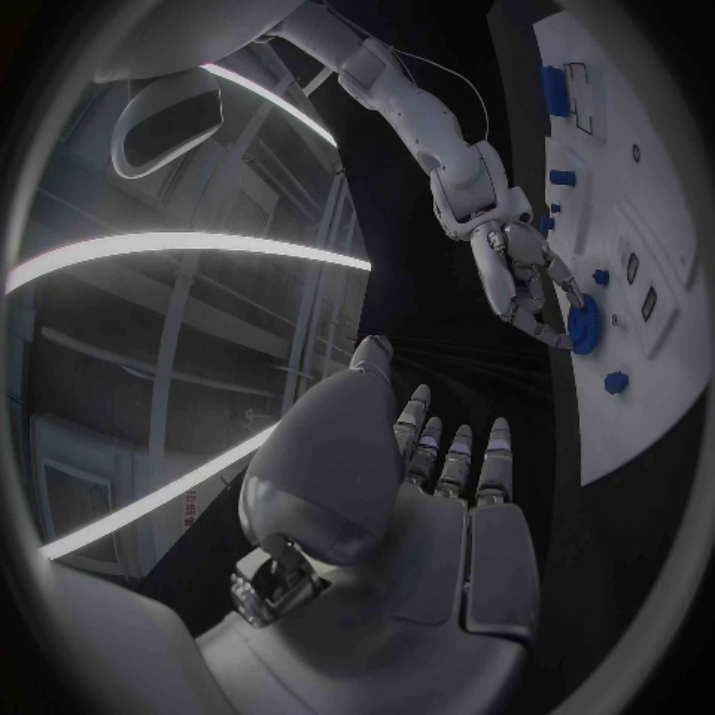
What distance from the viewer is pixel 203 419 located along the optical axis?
1.90 metres

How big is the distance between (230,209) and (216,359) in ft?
4.80

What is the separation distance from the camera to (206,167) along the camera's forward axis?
64.27 inches

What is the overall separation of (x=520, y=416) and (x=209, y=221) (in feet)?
9.69

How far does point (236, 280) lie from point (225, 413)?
1263 mm

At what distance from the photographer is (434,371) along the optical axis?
0.97 meters

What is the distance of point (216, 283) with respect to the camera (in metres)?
1.85

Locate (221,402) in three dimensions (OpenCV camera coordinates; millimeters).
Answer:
(-1657, 414, 2064)

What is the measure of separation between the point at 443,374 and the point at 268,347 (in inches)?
77.23

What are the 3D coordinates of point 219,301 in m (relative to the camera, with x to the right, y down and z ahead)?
(-1.564, -0.510, 1.906)

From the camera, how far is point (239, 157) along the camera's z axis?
188.7 cm

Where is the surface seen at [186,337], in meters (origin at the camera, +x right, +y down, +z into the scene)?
(-1.797, -0.180, 1.647)

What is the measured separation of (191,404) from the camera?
1785mm

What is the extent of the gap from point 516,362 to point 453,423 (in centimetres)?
39.6

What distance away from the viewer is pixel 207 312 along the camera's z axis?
1.67 m

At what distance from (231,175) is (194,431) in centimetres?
252.7

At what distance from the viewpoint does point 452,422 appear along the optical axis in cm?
74.5

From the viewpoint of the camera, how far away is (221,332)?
1791mm
